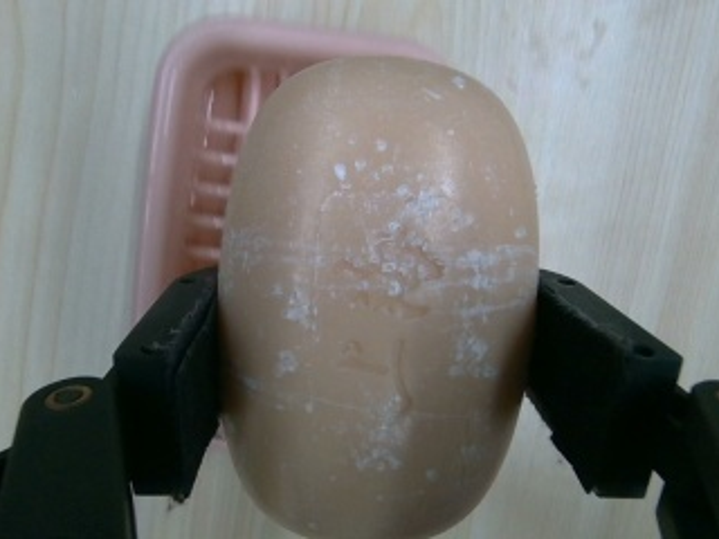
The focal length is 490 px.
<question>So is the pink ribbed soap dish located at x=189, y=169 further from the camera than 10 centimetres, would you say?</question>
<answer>Yes.</answer>
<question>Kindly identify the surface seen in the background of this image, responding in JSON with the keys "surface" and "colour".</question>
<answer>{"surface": "wood-grain surface", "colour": "pale beige"}</answer>
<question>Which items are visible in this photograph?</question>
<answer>The visible items are a tan, soap-like object, a pink ribbed dish and the black fingers of a gripper.</answer>
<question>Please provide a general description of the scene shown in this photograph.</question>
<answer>A black two-fingered gripper holds a smooth, rounded, tan object resembling a bar of soap, which has whitish marks on its surface. Behind it, partly hidden, is a pink dish with a ribbed interior. Both are seen from above against a pale surface with a wood grain pattern.</answer>
